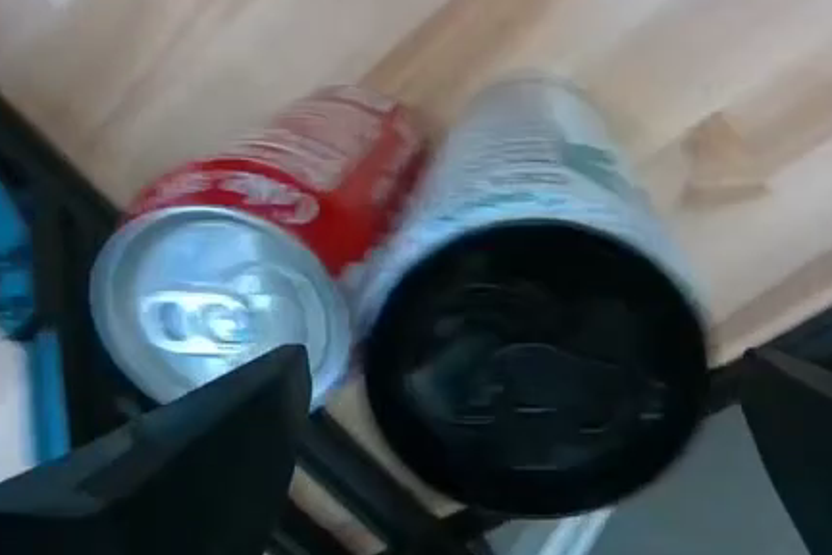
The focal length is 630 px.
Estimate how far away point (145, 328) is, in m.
0.140
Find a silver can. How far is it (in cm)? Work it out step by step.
Location: (214, 290)
Edge pixels: (90, 301), (344, 308)
Size in the image = √((344 − 90)² + (308 − 301)²) = 254 px
True size ≈ 5.8 cm
Distance = focal length × true size ÷ size in the image = 630 × 5.8 ÷ 254 = 14.4 cm
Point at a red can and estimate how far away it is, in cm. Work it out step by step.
Location: (239, 241)
Edge pixels: (138, 199), (344, 275)
Size in the image = √((344 − 138)² + (275 − 199)²) = 220 px
True size ≈ 4.8 cm
Distance = focal length × true size ÷ size in the image = 630 × 4.8 ÷ 220 = 13.7 cm
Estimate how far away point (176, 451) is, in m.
0.068
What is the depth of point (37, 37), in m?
0.235
